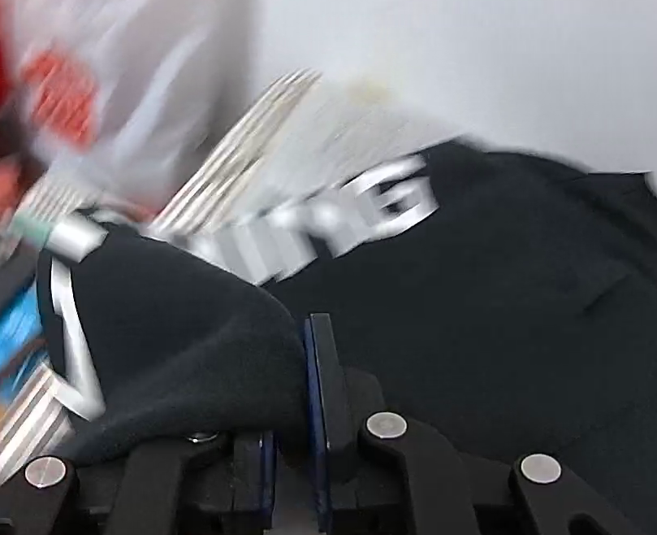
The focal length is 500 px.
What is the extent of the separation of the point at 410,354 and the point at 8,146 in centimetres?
51.0

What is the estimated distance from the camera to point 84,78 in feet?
1.43

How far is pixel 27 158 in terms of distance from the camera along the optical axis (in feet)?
1.68

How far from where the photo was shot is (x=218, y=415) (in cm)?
8.6

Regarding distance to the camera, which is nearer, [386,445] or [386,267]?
[386,445]

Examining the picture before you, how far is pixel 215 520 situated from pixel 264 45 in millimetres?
520

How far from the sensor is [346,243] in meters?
0.32

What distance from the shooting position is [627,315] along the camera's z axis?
34.6cm

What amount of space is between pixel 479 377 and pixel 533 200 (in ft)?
0.55

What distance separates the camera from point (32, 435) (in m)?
0.19

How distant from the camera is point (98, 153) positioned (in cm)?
49.0

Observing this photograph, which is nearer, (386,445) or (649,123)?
(386,445)

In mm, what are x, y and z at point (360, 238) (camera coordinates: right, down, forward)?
(21, -18, 325)

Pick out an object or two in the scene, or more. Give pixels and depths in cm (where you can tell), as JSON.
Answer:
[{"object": "lettered sleeve", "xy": [166, 328]}, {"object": "striped tablecloth", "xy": [231, 158], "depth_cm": 36.7}, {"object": "white bag", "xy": [142, 60], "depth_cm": 44.8}, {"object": "black sweatshirt", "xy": [540, 337], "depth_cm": 31.5}]

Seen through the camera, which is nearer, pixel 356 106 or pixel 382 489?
pixel 382 489

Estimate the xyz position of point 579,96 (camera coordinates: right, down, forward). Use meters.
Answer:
(0.268, -0.169, 0.456)

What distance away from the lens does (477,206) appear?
348 mm

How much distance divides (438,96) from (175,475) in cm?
49.6
